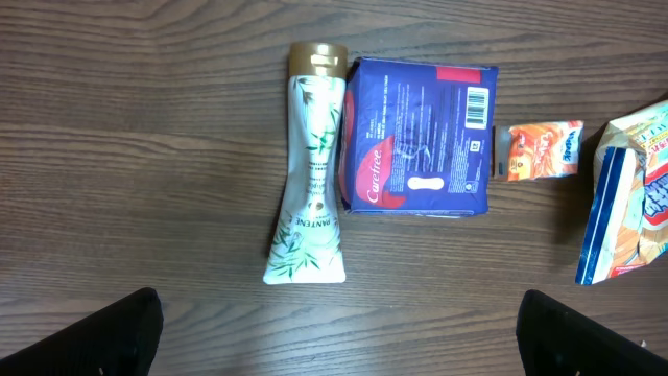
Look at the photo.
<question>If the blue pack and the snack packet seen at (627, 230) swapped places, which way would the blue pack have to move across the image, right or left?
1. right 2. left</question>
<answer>1</answer>
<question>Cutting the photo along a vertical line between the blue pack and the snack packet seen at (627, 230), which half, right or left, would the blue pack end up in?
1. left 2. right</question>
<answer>1</answer>
